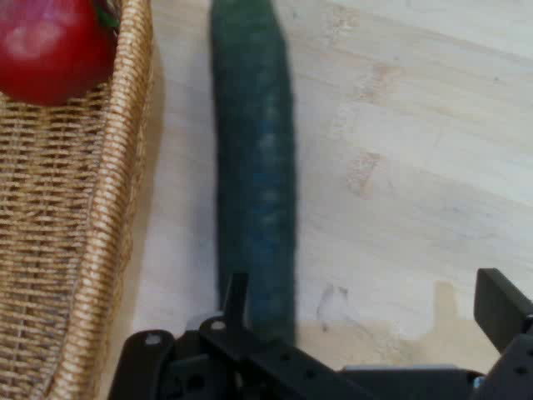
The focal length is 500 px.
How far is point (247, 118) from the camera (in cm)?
22.3
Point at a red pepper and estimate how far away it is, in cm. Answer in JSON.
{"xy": [58, 43], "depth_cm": 22.2}
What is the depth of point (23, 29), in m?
0.22
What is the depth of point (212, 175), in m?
0.26
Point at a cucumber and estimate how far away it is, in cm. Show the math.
Location: (256, 191)
Endpoints: (217, 172), (294, 170)
Size in pixels = √((294 - 217)² + (172 - 170)²) = 77 px
True size ≈ 3.5 cm
Depth = focal length × true size / size in pixels = 500 × 3.5 / 77 = 22.7 cm
